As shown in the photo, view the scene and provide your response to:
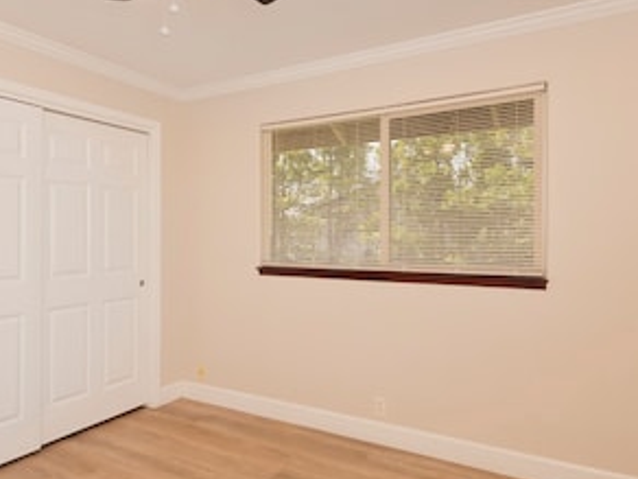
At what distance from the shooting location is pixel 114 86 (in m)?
3.23

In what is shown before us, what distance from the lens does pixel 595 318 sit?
2.61 metres

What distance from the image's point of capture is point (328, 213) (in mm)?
3327

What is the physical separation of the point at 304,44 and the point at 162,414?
271 centimetres

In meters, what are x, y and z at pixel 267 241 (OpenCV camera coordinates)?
(-0.42, 0.02, 3.53)

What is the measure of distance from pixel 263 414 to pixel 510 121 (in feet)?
8.16

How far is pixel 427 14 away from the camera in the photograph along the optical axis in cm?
268

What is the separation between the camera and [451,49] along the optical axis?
296 cm

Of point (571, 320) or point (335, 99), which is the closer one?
point (571, 320)

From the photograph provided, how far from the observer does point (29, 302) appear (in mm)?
2658

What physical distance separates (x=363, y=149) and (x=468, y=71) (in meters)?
0.74

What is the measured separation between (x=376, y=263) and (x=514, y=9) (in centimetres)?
155

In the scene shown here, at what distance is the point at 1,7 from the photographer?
2.35 metres

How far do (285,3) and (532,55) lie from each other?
134 cm

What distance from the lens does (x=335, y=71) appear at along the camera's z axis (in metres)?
3.28

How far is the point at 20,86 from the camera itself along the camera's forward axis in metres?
2.60

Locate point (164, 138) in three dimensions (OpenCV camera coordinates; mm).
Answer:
(-1230, -772, 3637)

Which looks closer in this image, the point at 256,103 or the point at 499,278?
the point at 499,278

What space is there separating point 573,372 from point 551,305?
355 mm

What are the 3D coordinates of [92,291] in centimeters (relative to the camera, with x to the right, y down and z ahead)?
(-157, 36, 310)
